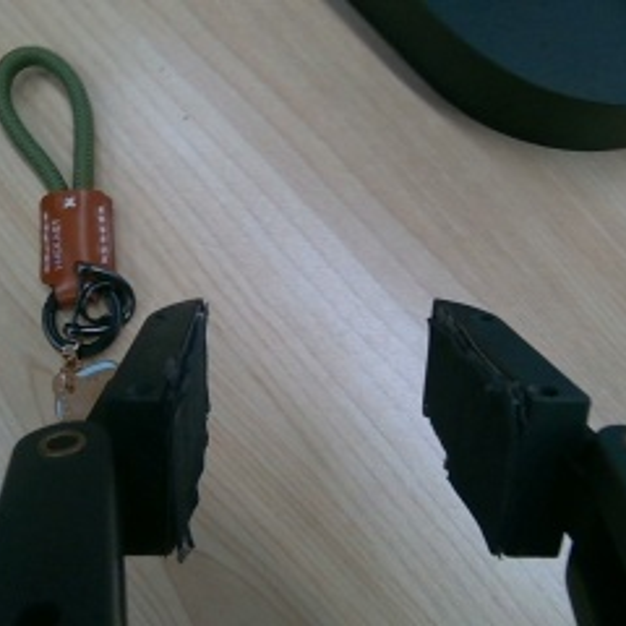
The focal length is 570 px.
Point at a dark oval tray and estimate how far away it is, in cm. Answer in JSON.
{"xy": [590, 74], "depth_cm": 21.4}
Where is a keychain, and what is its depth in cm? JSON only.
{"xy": [89, 306], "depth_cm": 19.5}
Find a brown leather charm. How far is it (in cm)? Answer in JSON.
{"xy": [76, 209], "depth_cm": 19.4}
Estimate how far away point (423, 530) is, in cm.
18.0
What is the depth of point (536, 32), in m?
0.219
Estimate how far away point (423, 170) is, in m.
0.208
